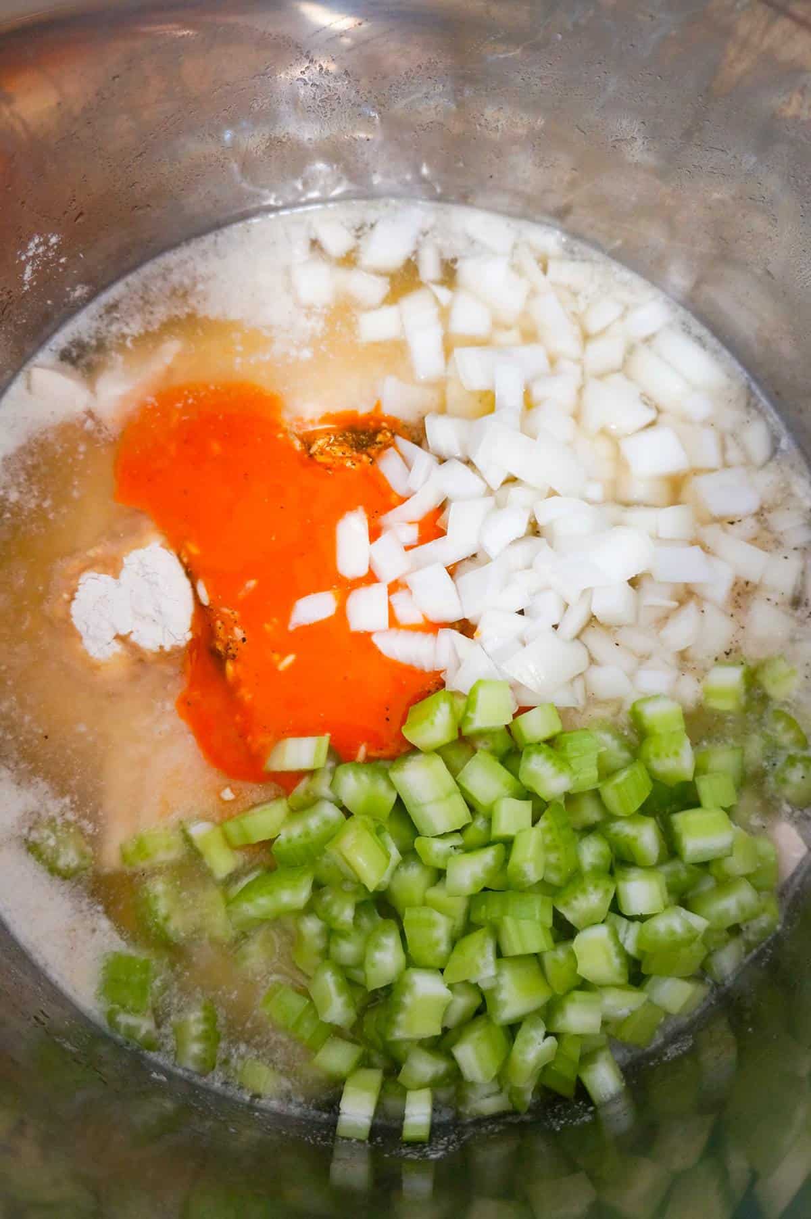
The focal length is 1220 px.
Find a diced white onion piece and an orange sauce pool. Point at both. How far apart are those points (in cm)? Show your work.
Diced white onion piece: pixel (547, 662), depth: about 26.7 cm
Orange sauce pool: pixel (262, 575), depth: about 27.2 cm
Difference in the image plane: about 6.6 cm
Depth difference = 27.2 - 26.7 = 0.5 cm
Distance = sqrt(difference in the image plane^2 + depth difference^2) = sqrt(6.6^2 + 0.5^2) = 6.6 cm
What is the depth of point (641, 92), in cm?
28.3
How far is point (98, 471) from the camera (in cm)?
28.8
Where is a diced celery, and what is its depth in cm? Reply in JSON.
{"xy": [429, 794], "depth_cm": 24.8}
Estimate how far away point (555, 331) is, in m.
0.298
